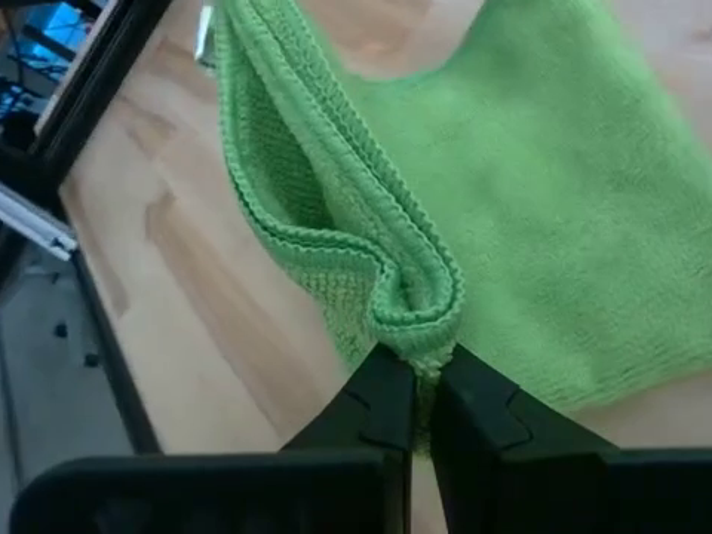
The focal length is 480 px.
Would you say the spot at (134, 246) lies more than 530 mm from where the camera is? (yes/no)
no
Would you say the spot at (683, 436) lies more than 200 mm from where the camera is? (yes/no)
no
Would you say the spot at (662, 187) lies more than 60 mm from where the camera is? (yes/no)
yes
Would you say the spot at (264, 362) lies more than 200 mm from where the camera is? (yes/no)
yes
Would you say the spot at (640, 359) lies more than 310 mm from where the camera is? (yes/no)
no
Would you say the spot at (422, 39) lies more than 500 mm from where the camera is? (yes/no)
no
